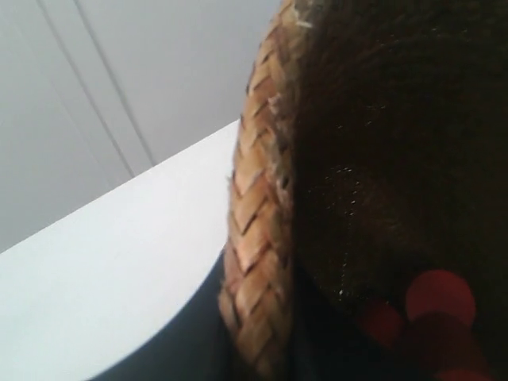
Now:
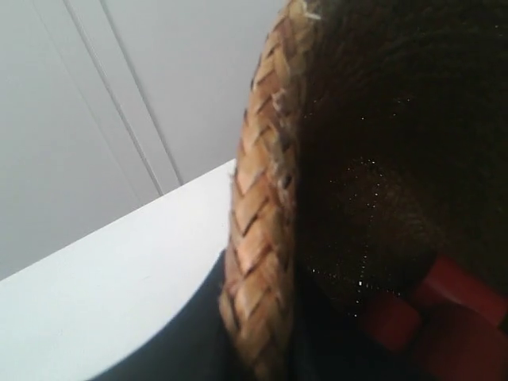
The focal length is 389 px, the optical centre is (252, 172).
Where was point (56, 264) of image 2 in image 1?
[33, 244]
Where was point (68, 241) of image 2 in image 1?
[44, 222]
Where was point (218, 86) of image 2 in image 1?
[185, 68]
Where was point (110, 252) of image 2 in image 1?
[86, 230]
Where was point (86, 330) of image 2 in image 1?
[64, 301]
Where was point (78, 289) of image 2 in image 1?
[55, 265]
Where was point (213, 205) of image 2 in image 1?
[184, 182]
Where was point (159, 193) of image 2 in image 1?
[132, 173]
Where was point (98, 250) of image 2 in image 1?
[74, 229]
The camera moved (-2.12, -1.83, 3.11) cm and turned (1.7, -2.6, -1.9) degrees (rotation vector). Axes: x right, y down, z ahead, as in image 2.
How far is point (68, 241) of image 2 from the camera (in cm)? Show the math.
Match in image 1: (44, 222)
Lens distortion: small
Without the rotation = (44, 222) rotated by (-1.7, 2.6, 1.9) degrees = (64, 226)
Shift in y = 226 - 241 = -15 px
Pixels from centre = 226 - 172 = 54 px
Depth = (focal length * move down - pixels from centre * move ahead) / shift = (389 * (-1.83) - 54 * 3.11) / (-15) = (-711.87 - 167.94) / (-15) = -879.81 / (-15) = 58.7 cm
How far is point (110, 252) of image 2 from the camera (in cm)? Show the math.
Match in image 1: (86, 230)
Lens distortion: small
Without the rotation = (86, 230) rotated by (-1.7, 2.6, 1.9) degrees = (104, 236)
Shift in y = 236 - 252 = -16 px
Pixels from centre = 236 - 172 = 64 px
Depth = (focal length * move down - pixels from centre * move ahead) / shift = (389 * (-1.83) - 64 * 3.11) / (-16) = (-711.87 - 199.04) / (-16) = -910.91 / (-16) = 56.9 cm
